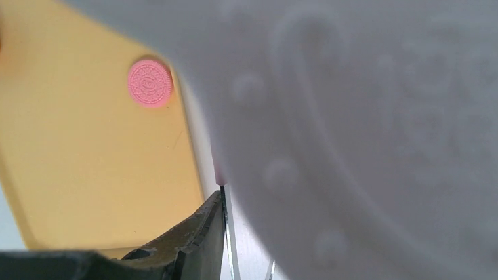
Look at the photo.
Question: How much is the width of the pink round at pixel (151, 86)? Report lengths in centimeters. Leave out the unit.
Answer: 4.5

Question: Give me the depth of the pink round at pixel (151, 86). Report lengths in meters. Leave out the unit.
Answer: 0.271

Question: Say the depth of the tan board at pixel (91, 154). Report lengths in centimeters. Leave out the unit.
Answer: 30.4

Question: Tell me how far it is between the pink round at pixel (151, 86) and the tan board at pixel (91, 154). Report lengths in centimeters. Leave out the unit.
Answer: 10.3

